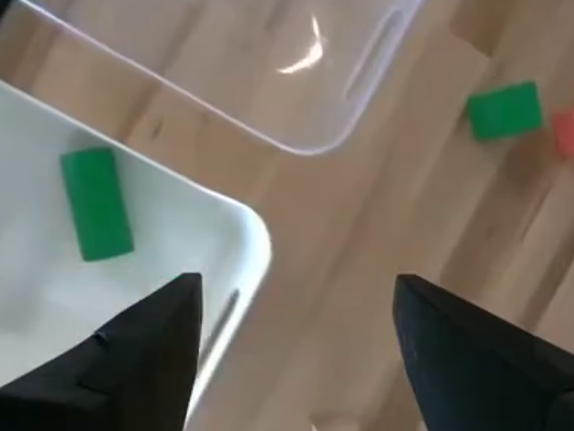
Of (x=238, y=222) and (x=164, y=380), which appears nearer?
(x=164, y=380)

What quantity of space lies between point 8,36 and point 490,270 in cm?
34.5

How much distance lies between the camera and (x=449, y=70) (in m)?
0.333

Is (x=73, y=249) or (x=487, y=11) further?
(x=487, y=11)

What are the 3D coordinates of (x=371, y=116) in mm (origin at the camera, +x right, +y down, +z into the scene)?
(55, -65, 324)

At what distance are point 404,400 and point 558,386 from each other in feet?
0.995

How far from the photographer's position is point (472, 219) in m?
0.344

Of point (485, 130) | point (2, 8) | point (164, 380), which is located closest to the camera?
point (164, 380)

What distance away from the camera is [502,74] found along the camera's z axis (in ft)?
1.119

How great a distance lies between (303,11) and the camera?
309 mm

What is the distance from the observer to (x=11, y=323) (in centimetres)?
28.3

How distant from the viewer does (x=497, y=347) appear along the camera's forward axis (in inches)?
2.91

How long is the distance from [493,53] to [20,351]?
0.357m

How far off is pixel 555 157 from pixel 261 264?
0.801 feet

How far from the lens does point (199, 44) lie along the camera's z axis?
0.972 ft

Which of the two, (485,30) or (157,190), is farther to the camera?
(485,30)

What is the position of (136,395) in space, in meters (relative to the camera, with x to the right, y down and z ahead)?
(-0.019, 0.023, 0.062)

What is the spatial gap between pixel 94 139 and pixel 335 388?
0.735ft

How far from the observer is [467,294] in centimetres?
34.8

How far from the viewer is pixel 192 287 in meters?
0.095

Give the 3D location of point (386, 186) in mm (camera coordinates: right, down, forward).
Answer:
(66, -20, 329)

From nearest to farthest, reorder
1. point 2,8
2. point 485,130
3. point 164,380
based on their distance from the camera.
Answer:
point 164,380
point 2,8
point 485,130

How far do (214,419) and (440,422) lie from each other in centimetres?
25.8
